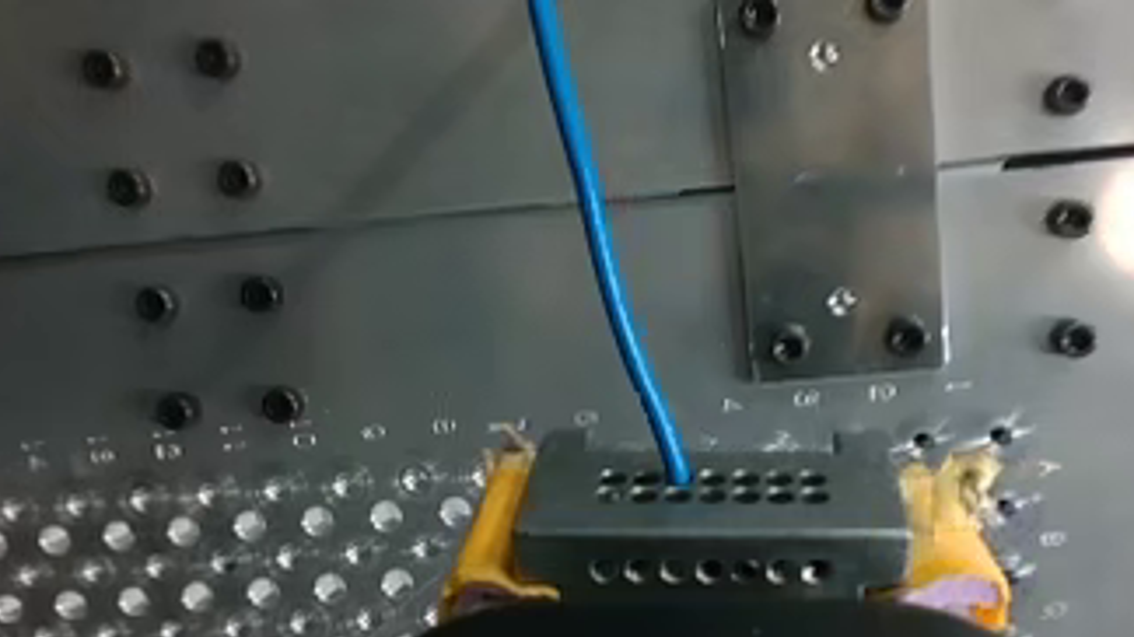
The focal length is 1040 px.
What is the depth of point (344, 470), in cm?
29.5
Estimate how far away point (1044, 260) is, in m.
0.267
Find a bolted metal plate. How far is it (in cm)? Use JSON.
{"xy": [827, 71], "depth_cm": 25.7}
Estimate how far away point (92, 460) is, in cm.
30.0
